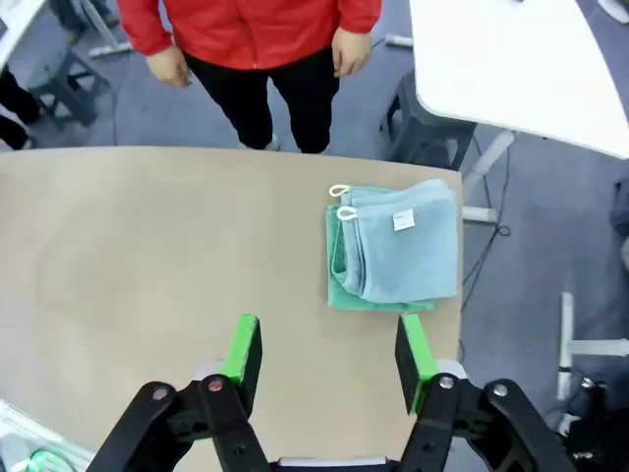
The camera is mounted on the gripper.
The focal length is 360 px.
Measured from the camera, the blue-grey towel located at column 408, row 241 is twenty-one inches away.
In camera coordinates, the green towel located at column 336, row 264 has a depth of twenty-two inches.
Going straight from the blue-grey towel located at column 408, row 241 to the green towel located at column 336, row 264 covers five inches.
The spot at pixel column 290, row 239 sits twenty-three inches from the camera.
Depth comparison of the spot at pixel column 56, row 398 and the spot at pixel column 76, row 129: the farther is the spot at pixel column 76, row 129.
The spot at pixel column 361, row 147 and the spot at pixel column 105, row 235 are forty-nine inches apart.
